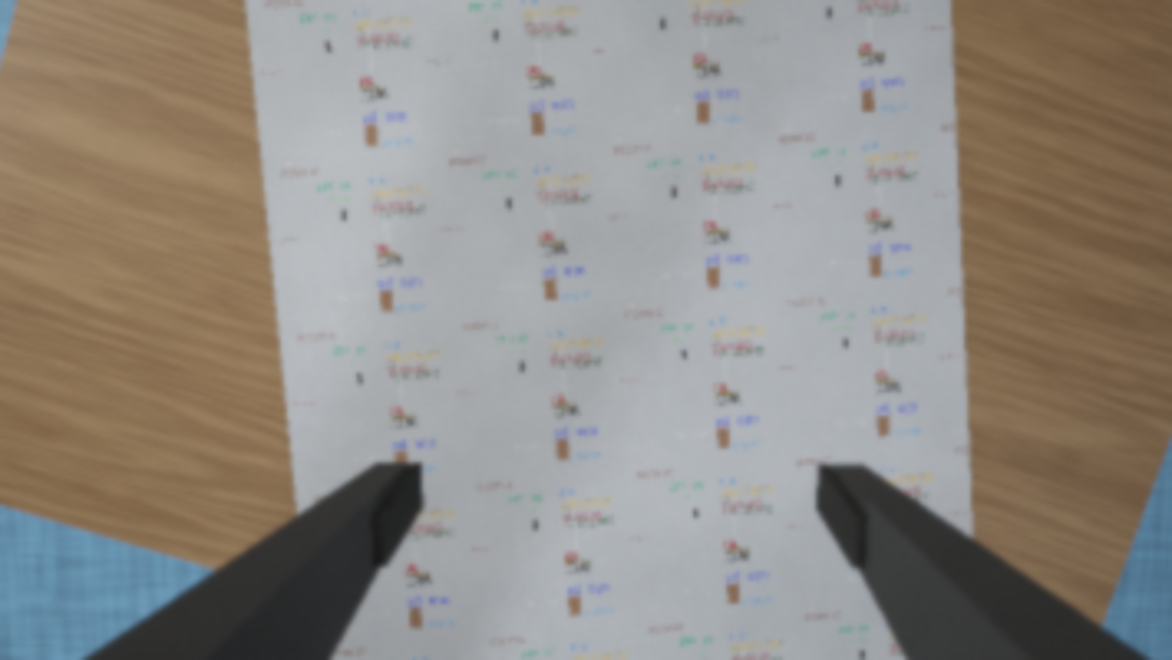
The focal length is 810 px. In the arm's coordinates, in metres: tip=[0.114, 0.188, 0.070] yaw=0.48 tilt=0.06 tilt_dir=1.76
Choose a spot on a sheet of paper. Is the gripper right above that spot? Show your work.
Sheet of paper: at (615, 259)
Spot straight below the gripper: (613, 372)
Error right in the picture ≈ 0.000 m
Error up in the picture ≈ 0.035 m
Picture right, in the arm's axes = (cos(yaw), sin(yaw)) = (cos(0.48), sin(0.48)) = (0.887, 0.462)
Picture up, in the arm's axes = (-sin(yaw), cos(yaw)) = (-0.462, 0.887)
Move = error right * picture right + error up * picture up = 0.000 * (0.887, 0.462) + 0.035 * (-0.462, 0.887) = (-0.016, 0.031) m
Goal = tip + move = (0.114, 0.188) + (-0.016, 0.031) = (0.098, 0.219) m
Length of the move = sqrt((-0.016)^2 + 0.031^2) = 0.035 m
Lined up (within 0.02 m)? 0.035 >= 0.02, so no
